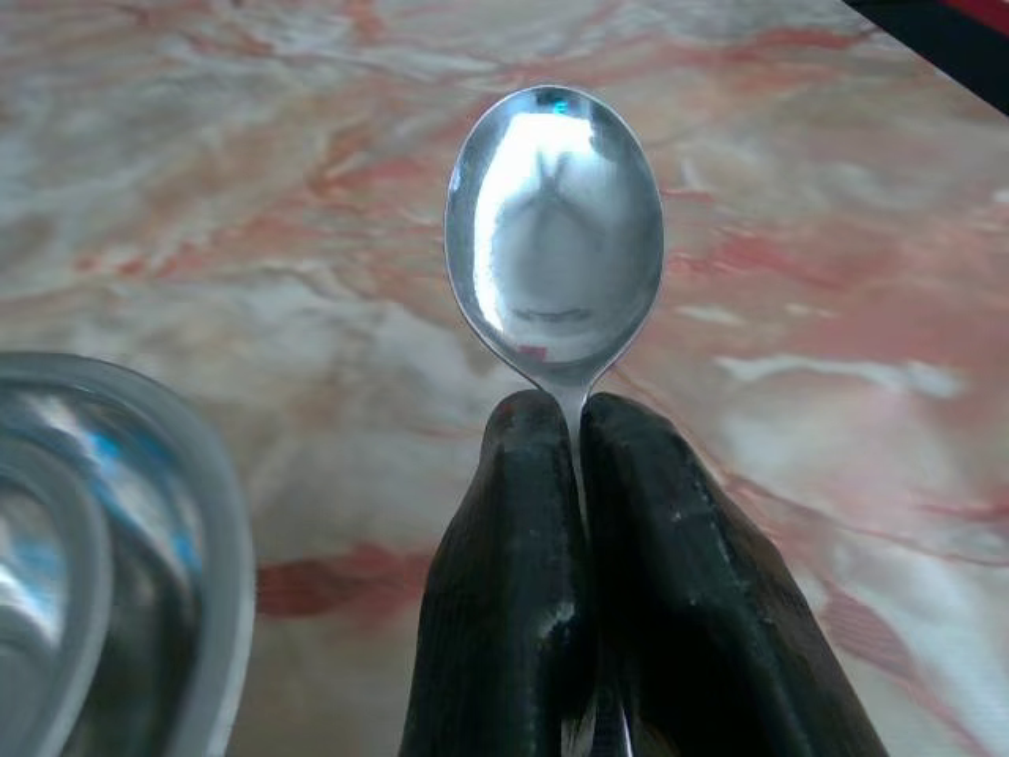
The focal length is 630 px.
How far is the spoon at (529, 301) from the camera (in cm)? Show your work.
Physical span ≈ 3.6 cm
Opposite edges: (457, 301), (653, 301)
Apparent span = 653 - 457 = 196 px
Depth = focal length × physical span / apparent span = 630 × 3.6 / 196 = 11.6 cm
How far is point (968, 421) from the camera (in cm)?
18.2
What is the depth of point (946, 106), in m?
0.326
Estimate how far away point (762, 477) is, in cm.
17.4
